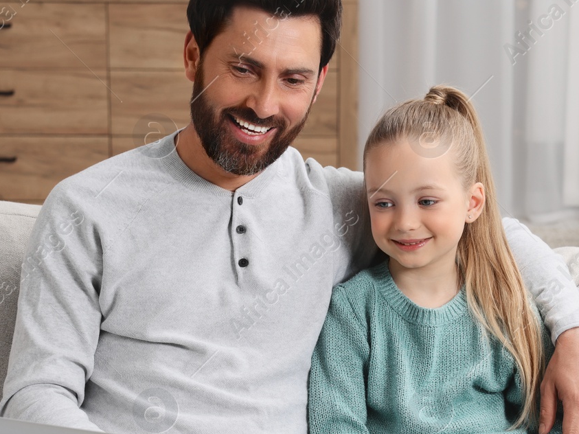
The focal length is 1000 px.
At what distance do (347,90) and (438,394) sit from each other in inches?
93.9

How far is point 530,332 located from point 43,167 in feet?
8.63

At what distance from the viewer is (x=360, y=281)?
1404 mm

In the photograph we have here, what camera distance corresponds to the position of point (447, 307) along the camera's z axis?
1375mm

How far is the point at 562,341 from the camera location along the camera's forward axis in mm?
1318

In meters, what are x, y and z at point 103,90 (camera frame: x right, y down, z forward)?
(-0.66, -0.45, 3.61)

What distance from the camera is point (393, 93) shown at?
3956 millimetres

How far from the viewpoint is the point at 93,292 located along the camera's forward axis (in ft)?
4.24

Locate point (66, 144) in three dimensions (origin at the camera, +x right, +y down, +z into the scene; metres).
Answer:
(-0.81, -0.26, 3.65)

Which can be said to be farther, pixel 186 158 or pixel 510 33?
pixel 510 33

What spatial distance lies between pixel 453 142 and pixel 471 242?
0.15m

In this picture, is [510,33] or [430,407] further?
[510,33]

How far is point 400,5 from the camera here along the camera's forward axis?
4.00 metres

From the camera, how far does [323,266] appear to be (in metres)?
1.40

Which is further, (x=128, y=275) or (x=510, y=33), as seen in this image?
(x=510, y=33)

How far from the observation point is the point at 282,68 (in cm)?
133

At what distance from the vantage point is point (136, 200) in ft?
4.38

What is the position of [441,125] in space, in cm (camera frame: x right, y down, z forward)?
(21, -13, 139)

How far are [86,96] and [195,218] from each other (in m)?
2.39

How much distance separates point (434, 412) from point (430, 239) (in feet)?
0.76

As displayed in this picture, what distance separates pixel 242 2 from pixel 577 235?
277 cm
